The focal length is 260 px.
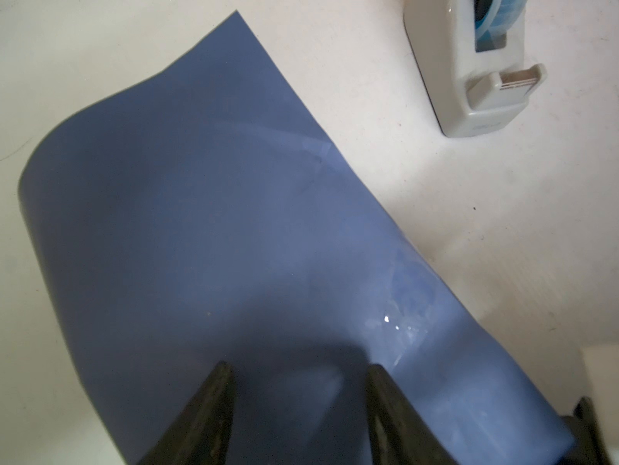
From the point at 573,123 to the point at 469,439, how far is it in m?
0.236

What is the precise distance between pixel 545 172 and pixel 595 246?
59 millimetres

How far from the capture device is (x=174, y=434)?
0.061 meters

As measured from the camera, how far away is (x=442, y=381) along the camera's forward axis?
0.339ft

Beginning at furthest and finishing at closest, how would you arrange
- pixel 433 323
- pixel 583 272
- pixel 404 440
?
1. pixel 583 272
2. pixel 433 323
3. pixel 404 440

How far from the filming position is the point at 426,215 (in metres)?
0.190

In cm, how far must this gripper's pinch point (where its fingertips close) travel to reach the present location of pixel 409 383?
4.4

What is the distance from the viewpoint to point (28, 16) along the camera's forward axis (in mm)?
212

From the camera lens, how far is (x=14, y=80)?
0.656 feet

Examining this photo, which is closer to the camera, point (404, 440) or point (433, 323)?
point (404, 440)

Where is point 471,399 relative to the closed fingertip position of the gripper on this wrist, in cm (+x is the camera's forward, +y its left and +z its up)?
(0.9, -6.7, -1.0)

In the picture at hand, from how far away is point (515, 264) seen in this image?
18.7cm

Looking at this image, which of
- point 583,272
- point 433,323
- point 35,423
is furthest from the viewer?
point 583,272

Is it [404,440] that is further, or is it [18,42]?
[18,42]

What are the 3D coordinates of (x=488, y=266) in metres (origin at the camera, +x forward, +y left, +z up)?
(0.186, -0.125, -0.022)

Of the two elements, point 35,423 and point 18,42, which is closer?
point 35,423

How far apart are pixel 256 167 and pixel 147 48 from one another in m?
0.193

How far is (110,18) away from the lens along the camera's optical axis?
0.214 m

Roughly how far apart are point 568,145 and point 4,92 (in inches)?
17.51

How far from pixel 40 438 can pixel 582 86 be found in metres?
0.451

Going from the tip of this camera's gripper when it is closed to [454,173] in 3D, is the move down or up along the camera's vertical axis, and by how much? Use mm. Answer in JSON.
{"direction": "up", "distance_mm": 92}

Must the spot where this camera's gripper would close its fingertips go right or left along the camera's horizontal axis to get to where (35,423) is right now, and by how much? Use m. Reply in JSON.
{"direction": "left", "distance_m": 0.168}

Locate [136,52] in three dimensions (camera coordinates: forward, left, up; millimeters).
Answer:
(208, 144, 140)

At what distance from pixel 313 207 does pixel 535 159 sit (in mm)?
200

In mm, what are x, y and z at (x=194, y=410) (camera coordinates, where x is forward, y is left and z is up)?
(69, 31, -45)

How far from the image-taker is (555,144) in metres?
0.204

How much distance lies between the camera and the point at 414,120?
204 mm
